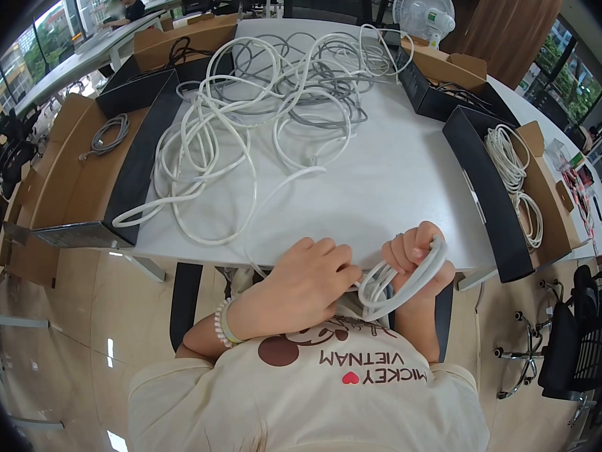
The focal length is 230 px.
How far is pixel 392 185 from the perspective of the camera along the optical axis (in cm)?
33.0

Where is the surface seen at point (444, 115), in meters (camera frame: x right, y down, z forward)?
(0.326, -0.255, 0.411)

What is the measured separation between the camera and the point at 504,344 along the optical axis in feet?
2.807

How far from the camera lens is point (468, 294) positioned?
0.998 meters

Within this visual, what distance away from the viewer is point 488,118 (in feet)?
1.172

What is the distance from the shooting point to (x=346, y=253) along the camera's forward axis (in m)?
0.247

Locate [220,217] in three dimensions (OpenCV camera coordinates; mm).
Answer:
(-106, -12, 291)

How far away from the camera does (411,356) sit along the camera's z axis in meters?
0.204

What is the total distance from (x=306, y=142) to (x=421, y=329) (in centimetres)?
33.2

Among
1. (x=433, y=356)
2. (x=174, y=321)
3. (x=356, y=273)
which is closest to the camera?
(x=356, y=273)

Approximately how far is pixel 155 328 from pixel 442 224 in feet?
3.782

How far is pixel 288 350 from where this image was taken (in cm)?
20.5

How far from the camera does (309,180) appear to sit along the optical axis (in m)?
0.319

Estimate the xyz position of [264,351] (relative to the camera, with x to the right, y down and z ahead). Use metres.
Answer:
(-0.037, 0.124, 0.205)

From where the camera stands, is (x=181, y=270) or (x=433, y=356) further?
(x=181, y=270)

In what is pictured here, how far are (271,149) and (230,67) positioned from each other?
0.239 m

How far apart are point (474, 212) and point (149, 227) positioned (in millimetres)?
523

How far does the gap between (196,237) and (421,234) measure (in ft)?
0.863

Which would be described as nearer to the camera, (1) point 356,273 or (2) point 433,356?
(1) point 356,273

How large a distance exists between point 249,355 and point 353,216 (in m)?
0.215

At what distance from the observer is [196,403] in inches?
5.85

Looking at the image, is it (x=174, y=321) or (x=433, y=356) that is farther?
(x=174, y=321)

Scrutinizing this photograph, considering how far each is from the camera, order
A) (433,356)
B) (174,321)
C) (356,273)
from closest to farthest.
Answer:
(356,273) → (433,356) → (174,321)
